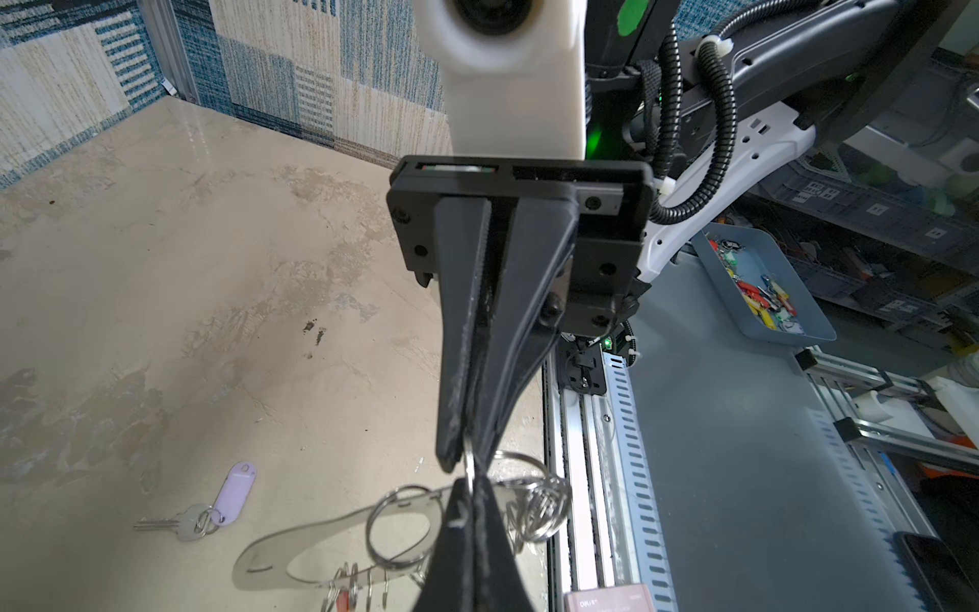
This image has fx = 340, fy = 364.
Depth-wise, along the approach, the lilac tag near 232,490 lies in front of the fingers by 0.137 m.
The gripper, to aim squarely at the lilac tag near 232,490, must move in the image down.
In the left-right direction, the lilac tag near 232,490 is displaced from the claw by 0.213 m to the left.
